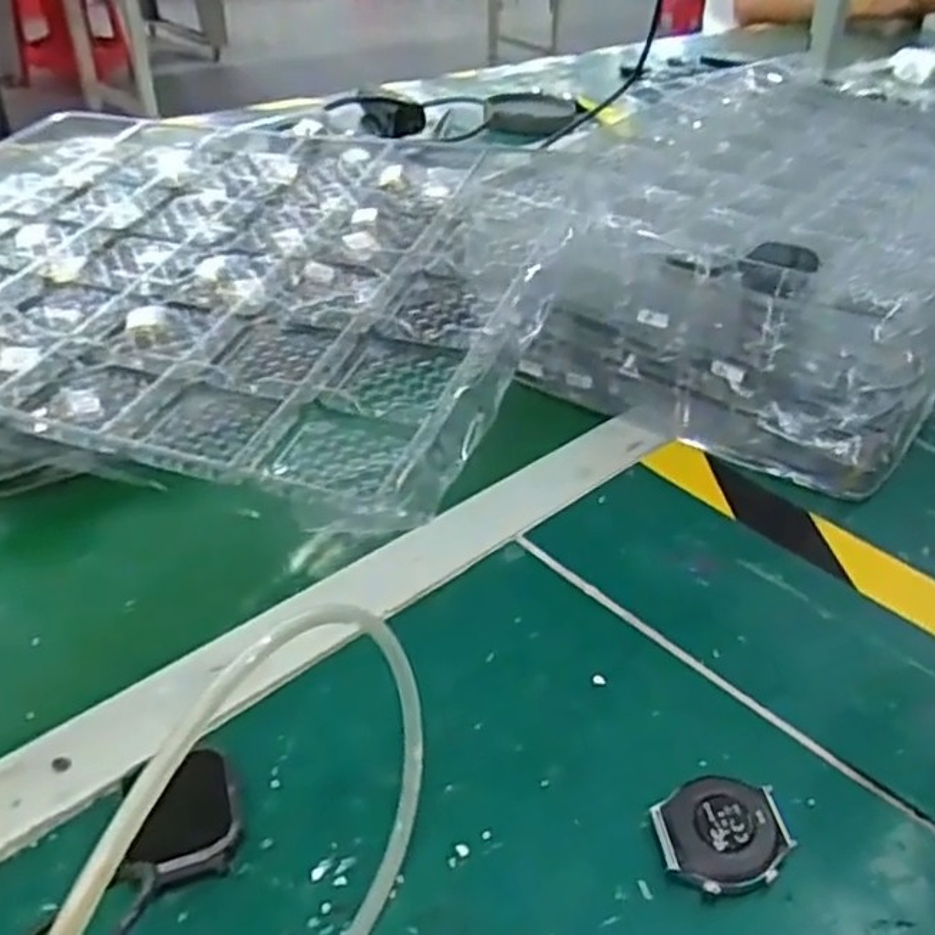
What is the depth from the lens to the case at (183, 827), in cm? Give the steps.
Edges: (230, 766), (156, 886)
True span across the view ≈ 5.4 cm
Apparent span = √((230 − 156)² + (886 − 766)²) = 141 px
Focal length ≈ 880 px
Distance from the camera = focal length × true span / apparent span = 880 × 5.4 / 141 = 33.7 cm
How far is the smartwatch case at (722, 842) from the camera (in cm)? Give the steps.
Edges: (657, 841), (794, 841)
True span across the view ≈ 5.3 cm
Apparent span = 794 − 657 = 137 px
Distance from the camera = focal length × true span / apparent span = 880 × 5.3 / 137 = 34.0 cm
